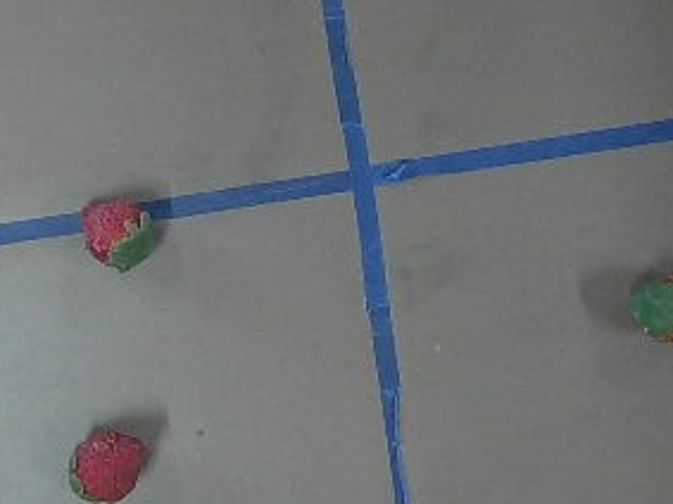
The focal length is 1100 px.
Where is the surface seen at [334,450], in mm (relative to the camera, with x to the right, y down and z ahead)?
(-2, 94, 539)

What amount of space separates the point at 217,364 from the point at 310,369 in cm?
4.4

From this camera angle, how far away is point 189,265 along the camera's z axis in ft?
1.714

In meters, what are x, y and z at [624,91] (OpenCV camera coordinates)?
(0.133, -0.075, 0.532)

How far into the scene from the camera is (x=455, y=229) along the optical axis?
1.746 feet

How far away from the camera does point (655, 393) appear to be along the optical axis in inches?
21.66

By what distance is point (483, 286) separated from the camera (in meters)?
0.537

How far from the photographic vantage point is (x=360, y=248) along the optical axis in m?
0.529

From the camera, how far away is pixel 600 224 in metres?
0.539

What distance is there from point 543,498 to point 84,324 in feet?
0.766

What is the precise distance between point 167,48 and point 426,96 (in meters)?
0.124

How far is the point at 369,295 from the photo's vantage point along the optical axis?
532 mm

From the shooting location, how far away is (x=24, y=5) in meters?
0.501

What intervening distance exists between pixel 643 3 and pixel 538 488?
234mm

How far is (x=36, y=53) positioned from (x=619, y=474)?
13.42 inches

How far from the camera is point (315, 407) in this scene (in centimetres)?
53.5

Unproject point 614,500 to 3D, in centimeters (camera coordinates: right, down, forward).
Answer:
(13.0, 11.7, 55.4)

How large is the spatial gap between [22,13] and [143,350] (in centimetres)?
17.1
